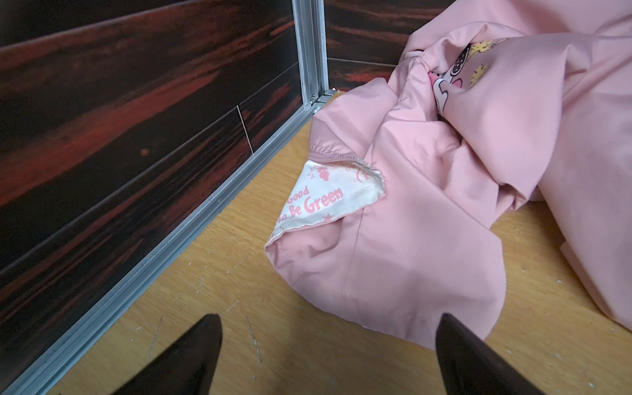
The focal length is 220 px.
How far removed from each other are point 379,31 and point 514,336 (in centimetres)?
40.7

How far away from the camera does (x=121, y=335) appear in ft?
0.563

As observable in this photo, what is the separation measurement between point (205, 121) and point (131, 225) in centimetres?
14.1

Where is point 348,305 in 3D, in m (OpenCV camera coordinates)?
(0.017, 0.075, 0.172)

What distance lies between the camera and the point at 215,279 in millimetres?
196

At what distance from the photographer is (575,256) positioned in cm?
17.5

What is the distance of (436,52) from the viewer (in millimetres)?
243

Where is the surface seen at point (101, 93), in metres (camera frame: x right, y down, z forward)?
(-0.194, -0.087, 0.191)

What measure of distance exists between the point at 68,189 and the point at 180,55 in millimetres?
158

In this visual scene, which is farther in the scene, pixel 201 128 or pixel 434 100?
pixel 201 128

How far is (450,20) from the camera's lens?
0.258 meters

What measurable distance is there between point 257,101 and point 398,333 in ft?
1.145

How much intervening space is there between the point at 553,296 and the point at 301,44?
0.461 m

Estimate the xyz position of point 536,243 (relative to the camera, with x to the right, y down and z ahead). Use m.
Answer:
(0.187, 0.035, 0.198)

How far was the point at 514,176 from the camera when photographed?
0.172m

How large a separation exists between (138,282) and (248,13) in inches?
13.30

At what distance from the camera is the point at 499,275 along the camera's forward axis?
149 mm

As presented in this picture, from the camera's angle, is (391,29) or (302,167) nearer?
(302,167)

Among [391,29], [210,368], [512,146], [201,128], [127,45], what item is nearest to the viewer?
[210,368]

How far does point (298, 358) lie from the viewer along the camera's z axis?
6.11 inches

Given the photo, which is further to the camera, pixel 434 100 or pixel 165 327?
pixel 434 100

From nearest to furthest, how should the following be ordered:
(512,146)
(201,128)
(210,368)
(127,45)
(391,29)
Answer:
(210,368)
(512,146)
(127,45)
(201,128)
(391,29)

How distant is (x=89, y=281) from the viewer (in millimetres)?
221
